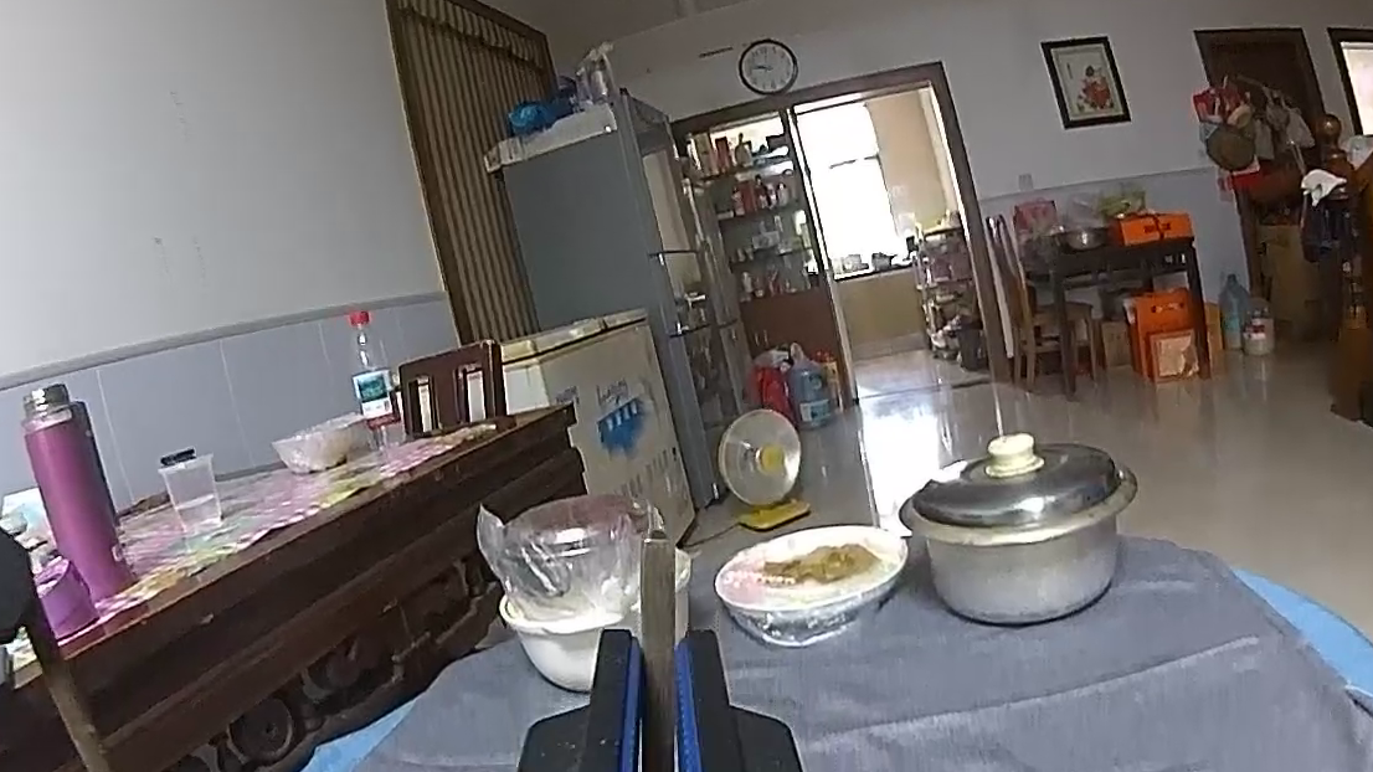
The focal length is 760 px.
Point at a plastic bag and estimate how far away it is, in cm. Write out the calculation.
Position in the image: (569, 559)
Edge pixels: (564, 499), (566, 617)
Size in the image = √((566 - 564)² + (617 - 499)²) = 118 px
True size ≈ 10.9 cm
Distance = focal length × true size / size in the image = 760 × 10.9 / 118 = 70.2 cm
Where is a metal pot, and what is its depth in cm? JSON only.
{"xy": [1017, 530], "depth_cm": 55.1}
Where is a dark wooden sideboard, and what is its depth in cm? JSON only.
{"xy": [216, 688], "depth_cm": 53.3}
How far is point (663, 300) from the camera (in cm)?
312.7
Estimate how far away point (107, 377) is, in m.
1.37
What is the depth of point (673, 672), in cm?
11.5
